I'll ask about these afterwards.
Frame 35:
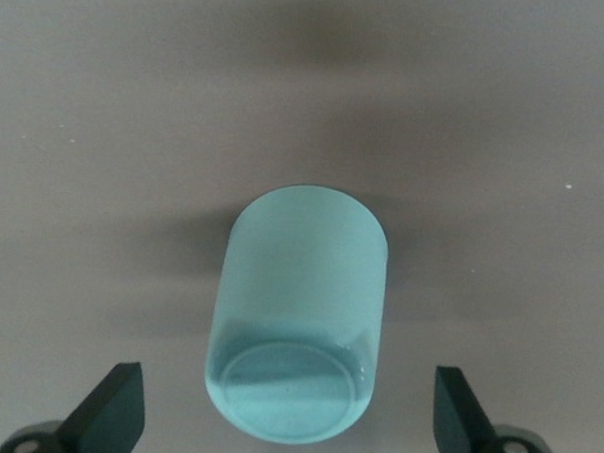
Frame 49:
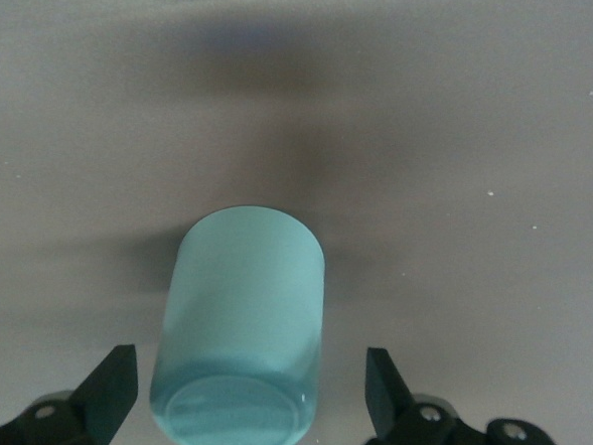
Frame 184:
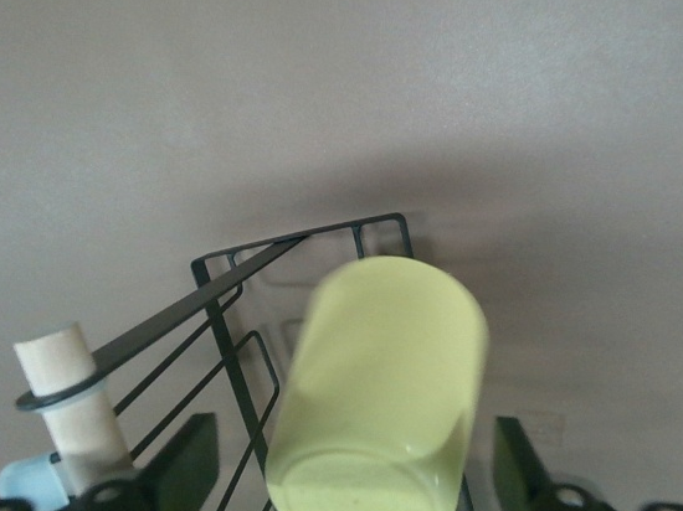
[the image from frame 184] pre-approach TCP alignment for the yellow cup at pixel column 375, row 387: right: 0.6 cm, up: 1.9 cm
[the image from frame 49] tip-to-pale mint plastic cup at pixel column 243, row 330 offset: left: 0.2 cm, up: 2.7 cm, back: 3.6 cm
